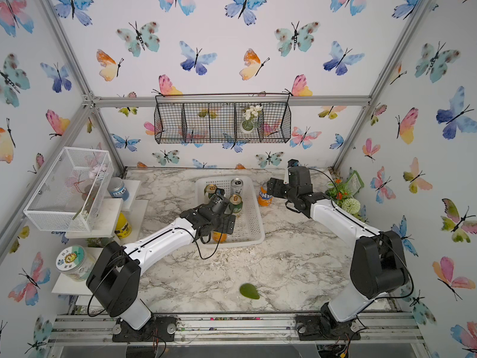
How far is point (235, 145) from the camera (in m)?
1.154
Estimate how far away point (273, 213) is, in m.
1.052
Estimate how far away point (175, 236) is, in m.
0.546
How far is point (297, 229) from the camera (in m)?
0.999
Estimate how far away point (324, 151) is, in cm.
118.0
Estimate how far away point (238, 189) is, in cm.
96.3
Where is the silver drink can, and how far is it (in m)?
(236, 184), 0.975 m
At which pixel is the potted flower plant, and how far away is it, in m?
(336, 191), 0.926 m
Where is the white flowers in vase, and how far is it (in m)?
(251, 114), 0.905 m
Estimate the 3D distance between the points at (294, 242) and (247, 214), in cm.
23.4
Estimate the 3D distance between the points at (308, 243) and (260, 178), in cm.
40.9
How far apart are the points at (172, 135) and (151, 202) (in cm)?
34.0
